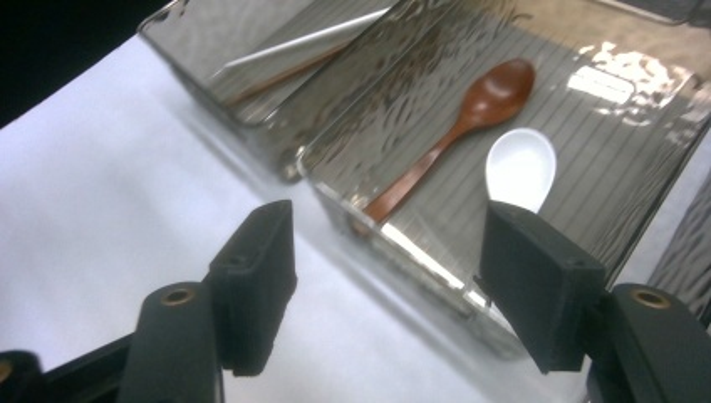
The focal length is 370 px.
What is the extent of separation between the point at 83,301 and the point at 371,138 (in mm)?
245

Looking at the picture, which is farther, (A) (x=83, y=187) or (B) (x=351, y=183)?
(A) (x=83, y=187)

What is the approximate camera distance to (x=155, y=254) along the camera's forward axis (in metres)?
0.277

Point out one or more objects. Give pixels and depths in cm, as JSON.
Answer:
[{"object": "white spoon", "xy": [522, 168], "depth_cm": 23.8}, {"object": "brown spoon", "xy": [456, 126], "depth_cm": 26.6}]

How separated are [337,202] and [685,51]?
0.909ft

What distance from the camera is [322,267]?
25.2 cm

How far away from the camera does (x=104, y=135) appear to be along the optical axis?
1.116 ft

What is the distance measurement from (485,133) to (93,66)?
1.335 ft

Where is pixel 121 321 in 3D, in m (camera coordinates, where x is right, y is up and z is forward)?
(-0.166, -0.085, 0.258)

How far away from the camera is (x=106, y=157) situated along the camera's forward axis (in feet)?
1.077

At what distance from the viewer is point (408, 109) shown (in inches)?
11.01

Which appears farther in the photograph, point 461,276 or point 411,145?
point 411,145

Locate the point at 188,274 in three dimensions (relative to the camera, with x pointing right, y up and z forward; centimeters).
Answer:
(-12.2, -5.3, 26.5)

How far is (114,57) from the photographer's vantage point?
38.7cm

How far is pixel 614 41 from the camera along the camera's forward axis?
11.26 inches

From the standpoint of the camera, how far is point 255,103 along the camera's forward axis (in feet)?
1.067

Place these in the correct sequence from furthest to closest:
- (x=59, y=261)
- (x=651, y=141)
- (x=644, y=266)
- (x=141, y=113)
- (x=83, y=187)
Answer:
(x=141, y=113), (x=83, y=187), (x=59, y=261), (x=651, y=141), (x=644, y=266)

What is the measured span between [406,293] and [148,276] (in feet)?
0.624
